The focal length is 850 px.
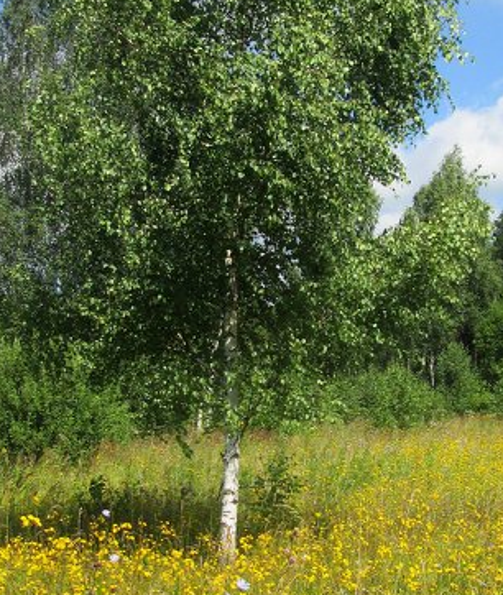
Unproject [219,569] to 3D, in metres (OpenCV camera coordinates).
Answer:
(-0.25, 2.13, 7.01)

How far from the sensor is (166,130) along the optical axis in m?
7.77

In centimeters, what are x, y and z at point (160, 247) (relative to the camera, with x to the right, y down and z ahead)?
(-82, -47, 776)

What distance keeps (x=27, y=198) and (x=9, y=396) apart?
1254 cm

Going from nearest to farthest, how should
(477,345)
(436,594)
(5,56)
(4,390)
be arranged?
1. (436,594)
2. (4,390)
3. (5,56)
4. (477,345)

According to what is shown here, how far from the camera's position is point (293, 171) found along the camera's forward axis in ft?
24.6

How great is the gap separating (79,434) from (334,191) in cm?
810

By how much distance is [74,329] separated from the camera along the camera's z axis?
8.41 m

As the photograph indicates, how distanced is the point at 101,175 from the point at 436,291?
343 centimetres

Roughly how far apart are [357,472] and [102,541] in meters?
5.35

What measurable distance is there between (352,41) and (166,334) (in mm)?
3348

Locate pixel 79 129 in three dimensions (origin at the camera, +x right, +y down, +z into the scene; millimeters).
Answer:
(-1549, -1530, 7639)

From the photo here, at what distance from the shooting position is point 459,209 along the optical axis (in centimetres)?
820

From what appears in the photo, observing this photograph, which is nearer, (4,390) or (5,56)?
(4,390)

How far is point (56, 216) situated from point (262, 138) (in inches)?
87.7

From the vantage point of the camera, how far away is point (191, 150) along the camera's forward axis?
743cm

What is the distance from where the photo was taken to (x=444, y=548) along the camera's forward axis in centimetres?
732

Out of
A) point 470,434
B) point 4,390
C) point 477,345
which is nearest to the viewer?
point 4,390

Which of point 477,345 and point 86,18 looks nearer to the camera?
point 86,18

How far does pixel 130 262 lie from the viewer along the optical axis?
7.52m

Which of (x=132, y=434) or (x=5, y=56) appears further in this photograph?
(x=5, y=56)

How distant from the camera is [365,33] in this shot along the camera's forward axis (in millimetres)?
7805

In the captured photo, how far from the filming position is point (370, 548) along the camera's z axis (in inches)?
297
